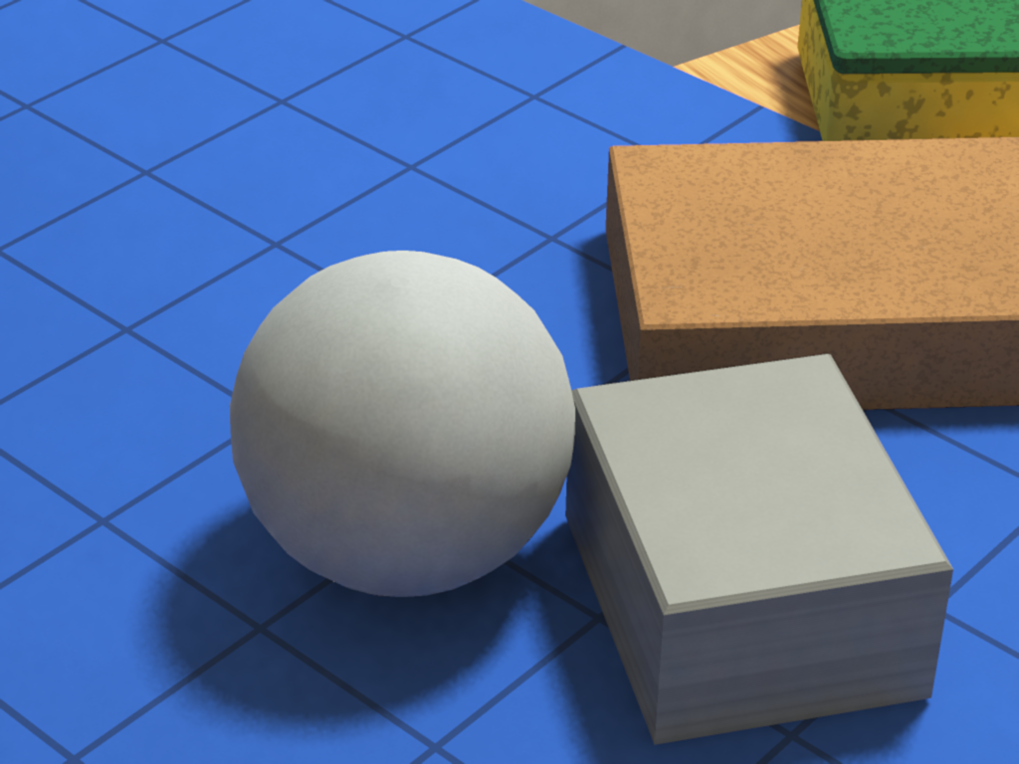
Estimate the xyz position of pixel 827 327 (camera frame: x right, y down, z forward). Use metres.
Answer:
(0.067, -0.012, 0.498)

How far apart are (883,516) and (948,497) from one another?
0.063 meters

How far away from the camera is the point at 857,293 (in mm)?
505

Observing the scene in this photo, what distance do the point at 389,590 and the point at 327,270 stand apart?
62 mm

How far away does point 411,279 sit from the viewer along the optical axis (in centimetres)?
43.5

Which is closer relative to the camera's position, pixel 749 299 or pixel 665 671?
pixel 665 671

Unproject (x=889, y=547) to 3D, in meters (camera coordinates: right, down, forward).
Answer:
(0.069, 0.030, 0.425)

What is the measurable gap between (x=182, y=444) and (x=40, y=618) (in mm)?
58

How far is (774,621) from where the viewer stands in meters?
0.419

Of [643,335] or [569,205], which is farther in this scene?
[569,205]

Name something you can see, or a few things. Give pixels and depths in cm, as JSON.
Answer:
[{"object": "ball", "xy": [402, 423], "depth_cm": 42.1}]

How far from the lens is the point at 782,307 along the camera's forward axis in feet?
1.643

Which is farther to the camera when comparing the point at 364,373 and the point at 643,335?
the point at 643,335

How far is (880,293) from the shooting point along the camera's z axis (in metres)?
0.505

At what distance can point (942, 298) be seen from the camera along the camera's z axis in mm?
504

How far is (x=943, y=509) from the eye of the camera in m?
0.487

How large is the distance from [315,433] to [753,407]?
0.089 m

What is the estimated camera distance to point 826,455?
44.5cm
